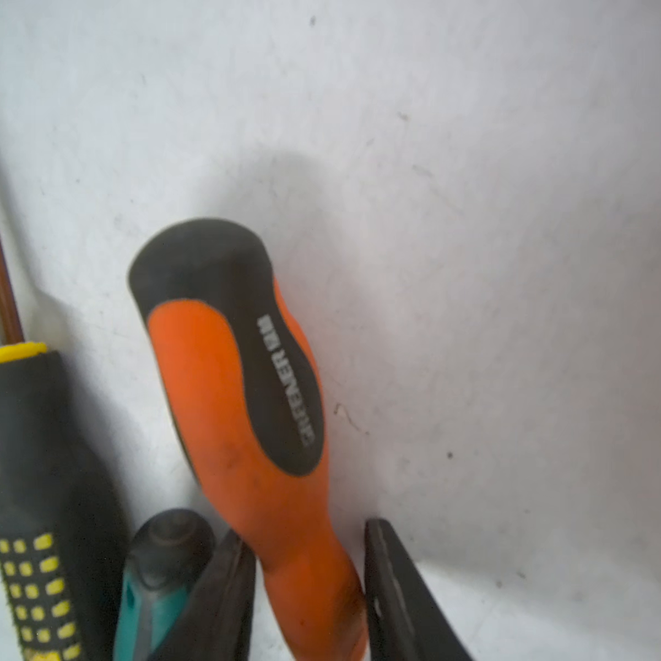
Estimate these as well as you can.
The gap from the gripper tips to the orange screwdriver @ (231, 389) is around 5 centimeters.
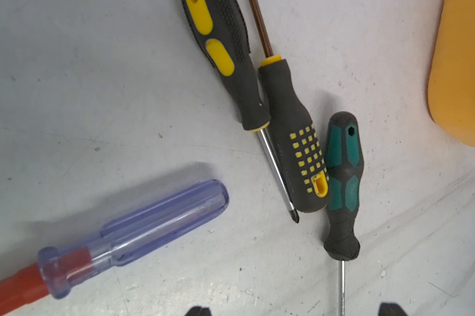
The gap from the gripper tips to the red collar @ (10, 295) is around 10 centimeters.
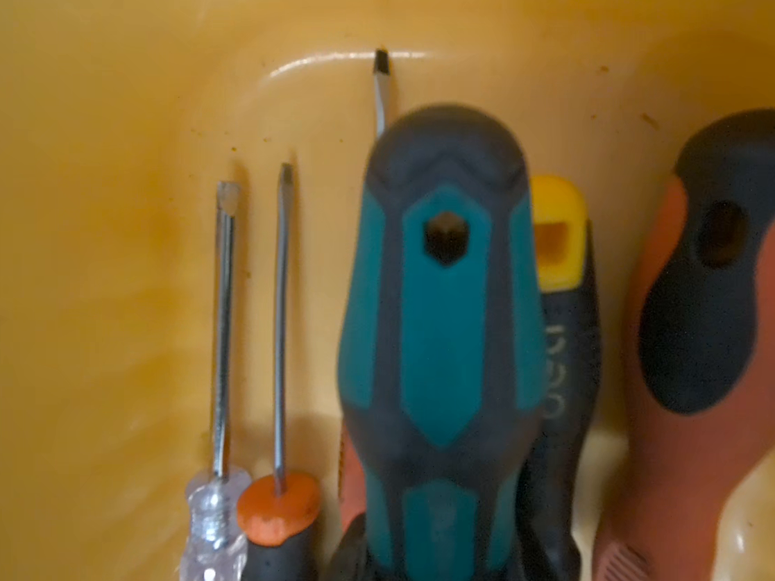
The gap from the gripper tips to the storage box @ (7, 142) is around 10 centimeters.
